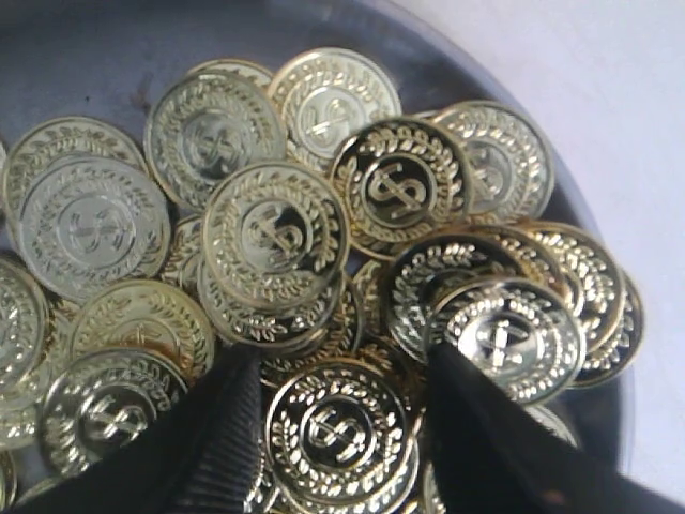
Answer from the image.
Input: Need depth of point (105, 277) from the camera.
Output: It's roughly 12.5 centimeters from the lens.
Input: Determine the distance from point (413, 395) to point (120, 91).
Output: Approximately 10.1 centimeters.
Input: How far does the camera sit from point (319, 353)?
Output: Approximately 12.6 centimeters.
